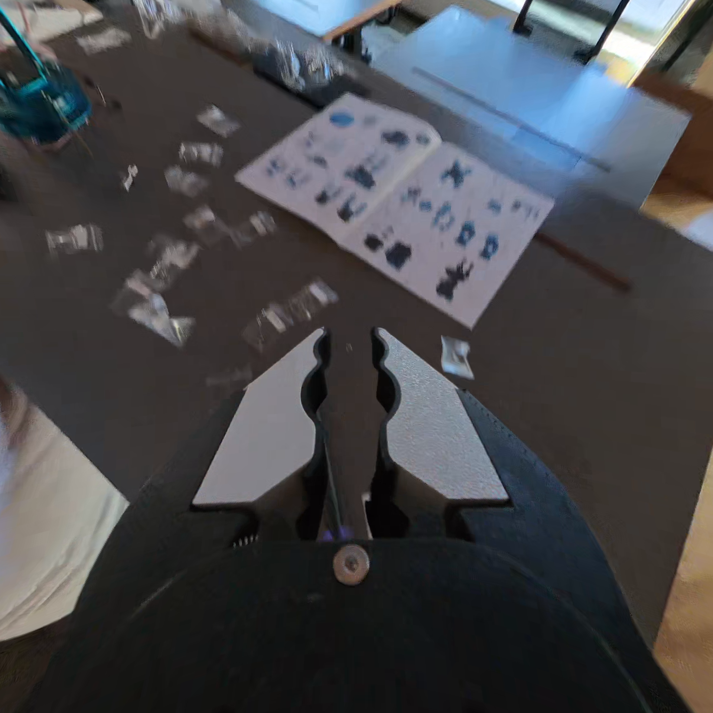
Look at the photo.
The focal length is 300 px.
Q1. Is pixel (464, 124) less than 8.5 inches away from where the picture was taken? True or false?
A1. false

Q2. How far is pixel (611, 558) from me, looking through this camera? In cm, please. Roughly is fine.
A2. 30 centimetres

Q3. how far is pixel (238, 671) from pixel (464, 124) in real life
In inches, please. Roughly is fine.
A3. 28 inches

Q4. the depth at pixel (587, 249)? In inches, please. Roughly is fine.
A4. 18 inches

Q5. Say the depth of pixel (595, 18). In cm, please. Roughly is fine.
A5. 149 centimetres

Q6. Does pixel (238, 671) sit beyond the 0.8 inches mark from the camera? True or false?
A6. true

